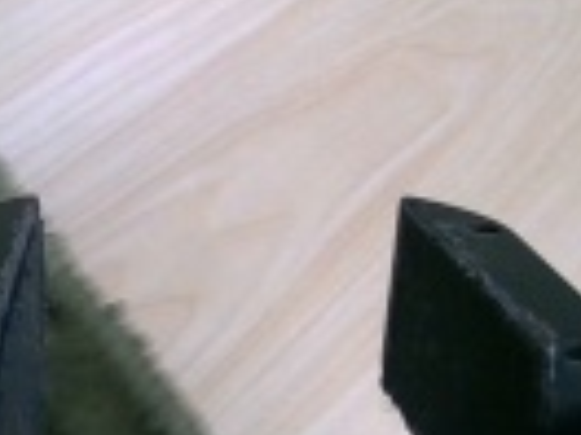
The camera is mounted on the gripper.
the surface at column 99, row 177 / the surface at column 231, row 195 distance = 40 mm.
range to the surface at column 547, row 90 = 344 mm.
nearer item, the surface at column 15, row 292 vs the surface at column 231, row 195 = The surface at column 15, row 292.
